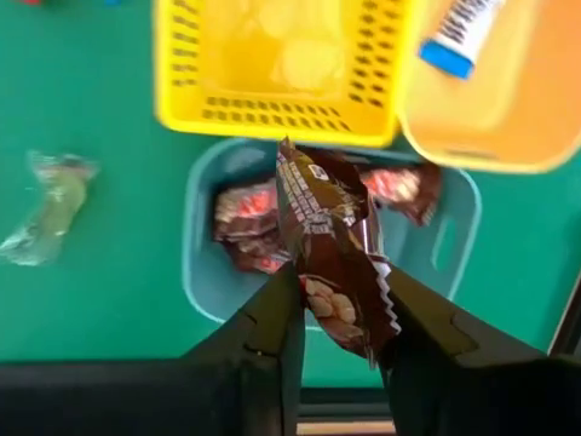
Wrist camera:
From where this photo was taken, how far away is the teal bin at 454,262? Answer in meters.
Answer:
about 0.231 m
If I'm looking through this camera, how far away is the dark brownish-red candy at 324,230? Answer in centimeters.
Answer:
about 9.0 cm
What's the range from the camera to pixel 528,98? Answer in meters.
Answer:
about 0.235 m
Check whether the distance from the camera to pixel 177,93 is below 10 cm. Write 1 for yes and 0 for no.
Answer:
0
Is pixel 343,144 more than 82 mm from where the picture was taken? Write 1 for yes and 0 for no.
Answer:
1
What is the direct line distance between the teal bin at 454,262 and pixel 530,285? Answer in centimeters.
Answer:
about 12.7 cm
